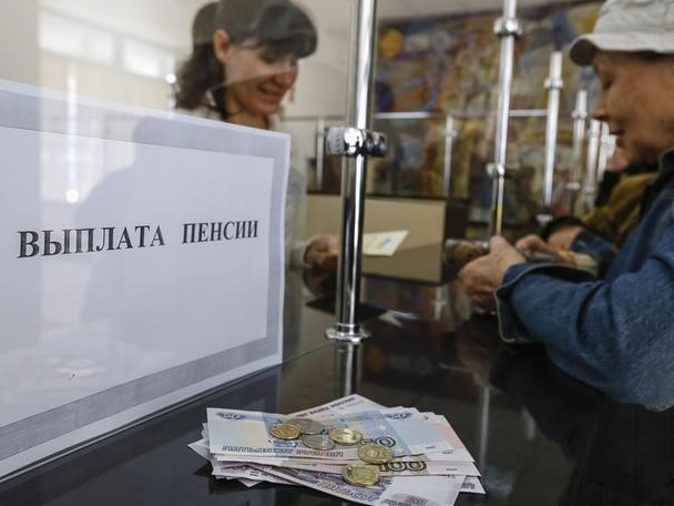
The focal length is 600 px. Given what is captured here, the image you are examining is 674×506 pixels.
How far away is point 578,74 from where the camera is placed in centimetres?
627

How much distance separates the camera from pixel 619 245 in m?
1.61

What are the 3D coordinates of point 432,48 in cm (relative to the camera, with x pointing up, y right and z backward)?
(246, 115, -711)

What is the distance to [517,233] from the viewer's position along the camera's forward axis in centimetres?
383

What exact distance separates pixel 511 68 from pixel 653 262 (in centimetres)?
95

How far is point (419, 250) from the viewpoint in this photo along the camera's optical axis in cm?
187

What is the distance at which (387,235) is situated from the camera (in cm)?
111

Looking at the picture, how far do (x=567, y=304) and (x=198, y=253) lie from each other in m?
0.44

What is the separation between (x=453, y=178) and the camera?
19.1 ft

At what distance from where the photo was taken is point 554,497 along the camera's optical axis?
1.28 feet

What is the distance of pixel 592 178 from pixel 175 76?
14.7ft

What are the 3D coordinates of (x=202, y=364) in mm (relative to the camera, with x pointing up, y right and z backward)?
(-92, -112, -498)

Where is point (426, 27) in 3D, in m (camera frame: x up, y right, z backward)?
(2.68, 1.06, -7.02)

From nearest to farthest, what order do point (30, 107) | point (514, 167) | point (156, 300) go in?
1. point (30, 107)
2. point (156, 300)
3. point (514, 167)

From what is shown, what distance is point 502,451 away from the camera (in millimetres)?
451

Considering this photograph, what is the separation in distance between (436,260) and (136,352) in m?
1.27

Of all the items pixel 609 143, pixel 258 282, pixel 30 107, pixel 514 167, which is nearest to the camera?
pixel 30 107

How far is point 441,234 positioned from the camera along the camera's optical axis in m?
3.05

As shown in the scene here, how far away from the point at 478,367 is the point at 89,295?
17.2 inches

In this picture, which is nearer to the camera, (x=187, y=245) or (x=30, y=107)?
(x=30, y=107)

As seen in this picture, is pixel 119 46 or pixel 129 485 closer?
pixel 129 485

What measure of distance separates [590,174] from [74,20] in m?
4.54

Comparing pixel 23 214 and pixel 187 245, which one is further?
pixel 187 245
